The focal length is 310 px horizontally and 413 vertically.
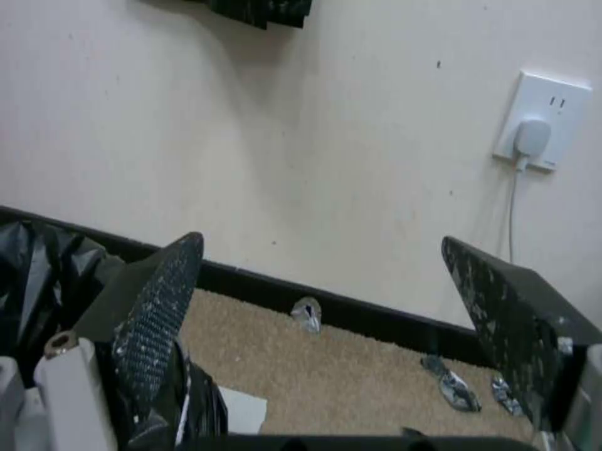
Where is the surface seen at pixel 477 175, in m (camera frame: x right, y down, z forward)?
(0.257, -0.055, 0.438)

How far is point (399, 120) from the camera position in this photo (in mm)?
428

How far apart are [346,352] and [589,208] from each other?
0.398 meters

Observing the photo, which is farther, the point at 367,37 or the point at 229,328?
the point at 229,328

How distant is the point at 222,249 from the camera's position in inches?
22.77

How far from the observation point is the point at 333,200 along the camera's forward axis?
0.495m

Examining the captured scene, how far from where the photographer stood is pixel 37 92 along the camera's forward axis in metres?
0.511

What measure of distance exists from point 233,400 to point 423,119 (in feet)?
1.344

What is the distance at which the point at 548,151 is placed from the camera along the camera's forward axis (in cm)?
40.6

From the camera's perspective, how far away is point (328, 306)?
575 millimetres

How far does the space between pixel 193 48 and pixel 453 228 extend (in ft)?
1.451

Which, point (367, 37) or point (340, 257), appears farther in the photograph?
point (340, 257)

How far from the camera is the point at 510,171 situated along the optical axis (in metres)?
0.428

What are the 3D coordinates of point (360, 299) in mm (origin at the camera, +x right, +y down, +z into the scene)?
(113, 102, 564)

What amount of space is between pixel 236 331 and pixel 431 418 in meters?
0.343

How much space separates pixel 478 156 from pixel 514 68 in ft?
0.300

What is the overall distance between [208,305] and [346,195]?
30.8 cm

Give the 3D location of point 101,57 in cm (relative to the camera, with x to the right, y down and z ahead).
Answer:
(-30.6, -19.5, 46.9)

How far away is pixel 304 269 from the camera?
56.2cm

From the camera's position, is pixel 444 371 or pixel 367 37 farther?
pixel 444 371

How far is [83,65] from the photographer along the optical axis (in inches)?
18.83
